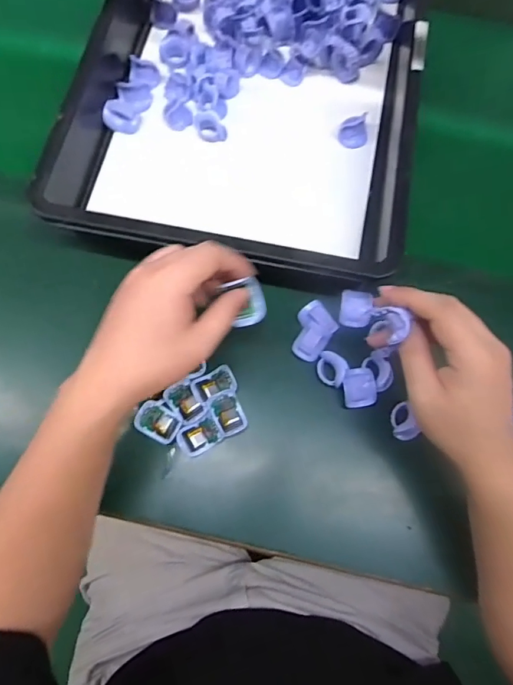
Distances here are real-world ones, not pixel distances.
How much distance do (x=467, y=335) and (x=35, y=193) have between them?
399 millimetres

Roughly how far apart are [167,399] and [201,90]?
372 mm

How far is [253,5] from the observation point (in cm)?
58.7

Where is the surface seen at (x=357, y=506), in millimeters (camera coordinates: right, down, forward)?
(115, 187, 518)

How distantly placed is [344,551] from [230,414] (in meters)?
0.225

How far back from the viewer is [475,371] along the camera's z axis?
32.4cm

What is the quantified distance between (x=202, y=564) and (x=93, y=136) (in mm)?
539

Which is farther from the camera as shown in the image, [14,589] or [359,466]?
[359,466]

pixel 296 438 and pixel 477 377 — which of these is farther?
pixel 296 438

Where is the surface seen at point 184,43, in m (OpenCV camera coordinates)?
(-0.088, -0.364, 0.556)

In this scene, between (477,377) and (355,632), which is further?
(355,632)

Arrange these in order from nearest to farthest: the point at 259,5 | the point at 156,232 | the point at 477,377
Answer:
the point at 477,377 → the point at 156,232 → the point at 259,5

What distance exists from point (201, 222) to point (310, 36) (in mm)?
275

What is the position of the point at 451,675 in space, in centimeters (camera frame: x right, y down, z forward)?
(21.8, 37.2, 51.1)

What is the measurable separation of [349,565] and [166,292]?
392 millimetres

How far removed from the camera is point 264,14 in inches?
22.82

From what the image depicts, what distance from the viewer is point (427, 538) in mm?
467

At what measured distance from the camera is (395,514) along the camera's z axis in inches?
19.30

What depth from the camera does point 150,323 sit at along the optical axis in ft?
1.062

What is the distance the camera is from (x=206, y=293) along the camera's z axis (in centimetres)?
39.8

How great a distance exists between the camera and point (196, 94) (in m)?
0.555

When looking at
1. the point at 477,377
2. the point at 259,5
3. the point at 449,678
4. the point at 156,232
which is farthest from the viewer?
the point at 259,5

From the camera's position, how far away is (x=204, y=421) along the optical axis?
44.9 centimetres
